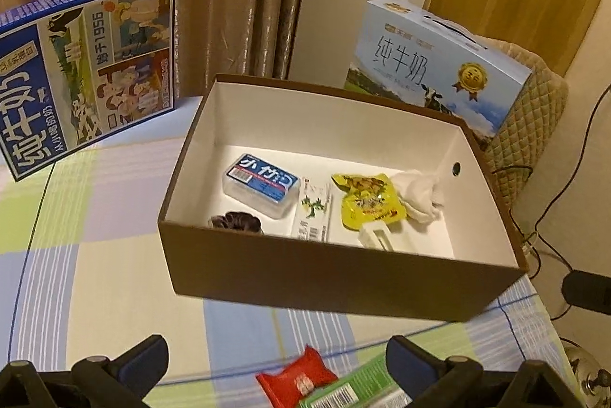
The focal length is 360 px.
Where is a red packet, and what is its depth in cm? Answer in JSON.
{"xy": [296, 380], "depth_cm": 30.2}
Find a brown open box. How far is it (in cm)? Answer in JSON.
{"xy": [334, 275], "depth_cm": 29.8}
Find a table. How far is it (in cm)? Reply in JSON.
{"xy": [49, 247], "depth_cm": 35.7}
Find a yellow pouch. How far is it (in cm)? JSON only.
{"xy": [365, 201], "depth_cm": 43.5}
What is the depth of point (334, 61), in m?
0.958
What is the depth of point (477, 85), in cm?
41.0
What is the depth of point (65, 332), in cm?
30.7
